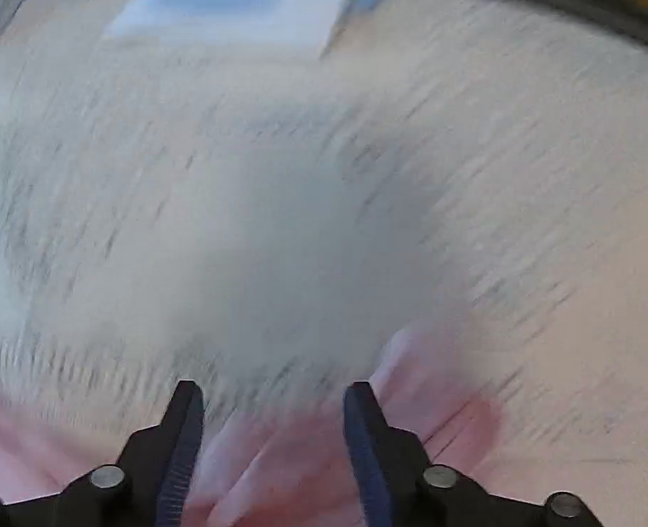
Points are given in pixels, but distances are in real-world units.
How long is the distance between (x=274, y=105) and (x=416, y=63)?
0.089 m

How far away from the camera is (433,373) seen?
0.590ft

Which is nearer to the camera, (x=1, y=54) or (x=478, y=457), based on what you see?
(x=478, y=457)

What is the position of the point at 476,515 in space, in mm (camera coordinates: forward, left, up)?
(69, -30, -46)

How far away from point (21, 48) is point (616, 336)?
48.1 cm

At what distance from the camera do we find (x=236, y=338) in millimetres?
192

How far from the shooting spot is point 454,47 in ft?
0.804

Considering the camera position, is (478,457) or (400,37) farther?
(400,37)

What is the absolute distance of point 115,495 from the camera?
0.068 metres

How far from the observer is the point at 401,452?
91mm

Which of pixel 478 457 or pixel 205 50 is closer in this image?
pixel 478 457

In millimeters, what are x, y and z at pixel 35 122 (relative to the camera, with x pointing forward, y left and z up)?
(258, 206, 106)

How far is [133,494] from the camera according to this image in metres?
0.071

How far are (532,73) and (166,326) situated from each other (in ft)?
0.850

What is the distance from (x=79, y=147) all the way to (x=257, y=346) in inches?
7.04

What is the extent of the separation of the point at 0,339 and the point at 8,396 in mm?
37

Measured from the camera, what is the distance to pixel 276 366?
0.609 feet

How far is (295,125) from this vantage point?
0.756 feet

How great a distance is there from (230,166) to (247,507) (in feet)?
0.547

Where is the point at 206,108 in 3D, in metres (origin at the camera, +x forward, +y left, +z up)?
(0.242, 0.068, 0.092)

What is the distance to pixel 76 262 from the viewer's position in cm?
21.8
